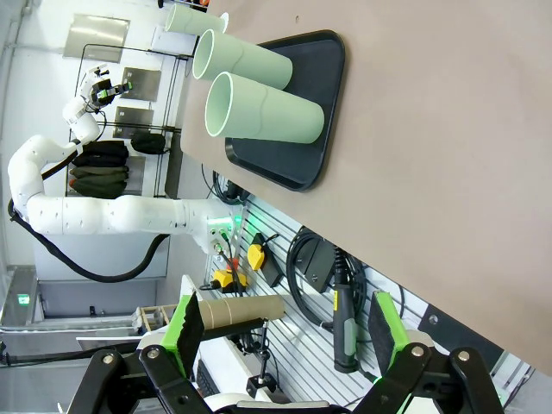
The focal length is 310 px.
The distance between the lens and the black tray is 20.7 inches.
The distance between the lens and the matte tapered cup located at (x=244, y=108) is 14.4 inches.
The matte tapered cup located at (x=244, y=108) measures 2.9 inches across.
